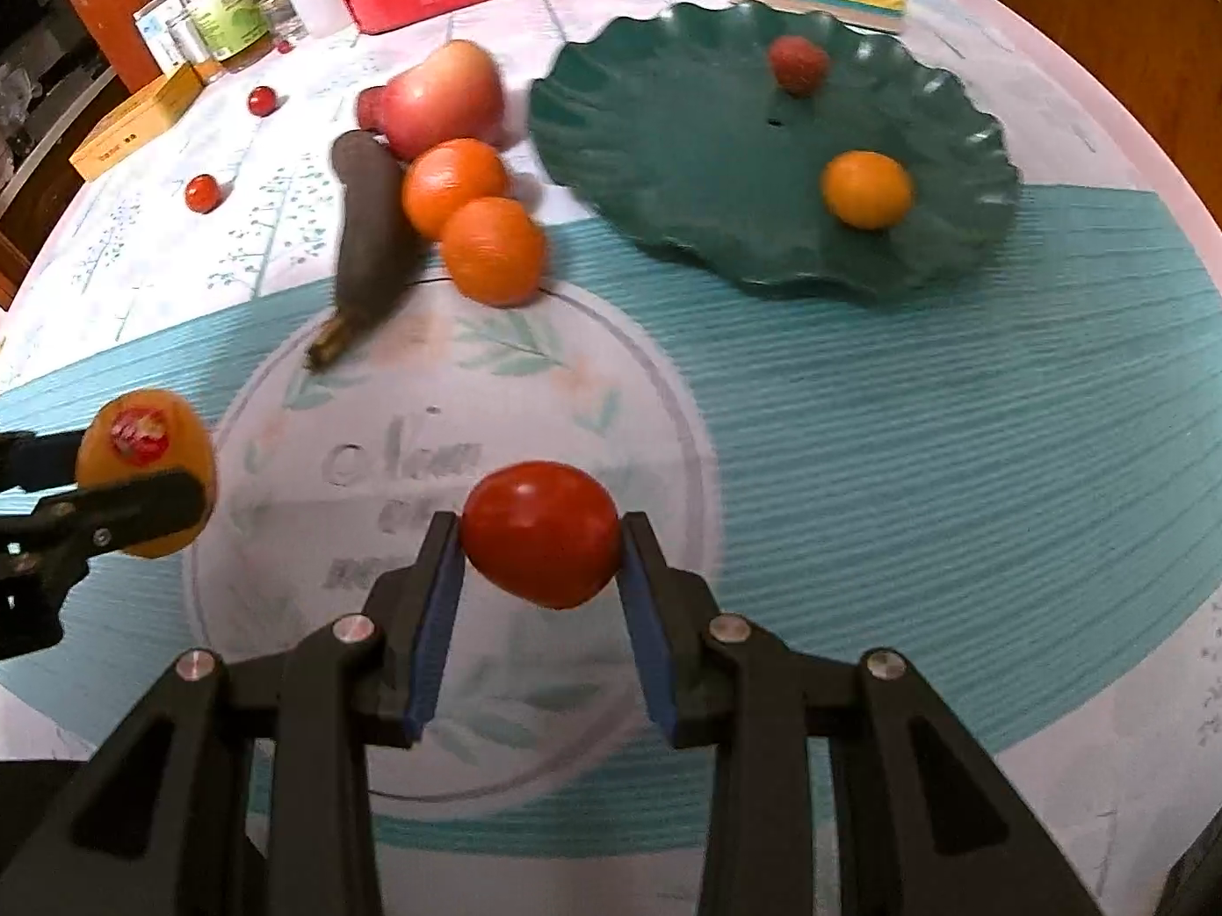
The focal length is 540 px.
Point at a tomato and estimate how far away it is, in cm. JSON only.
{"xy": [538, 544], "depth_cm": 10.2}
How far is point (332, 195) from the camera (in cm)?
27.4
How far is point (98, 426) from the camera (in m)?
0.125
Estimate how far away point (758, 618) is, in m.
0.133
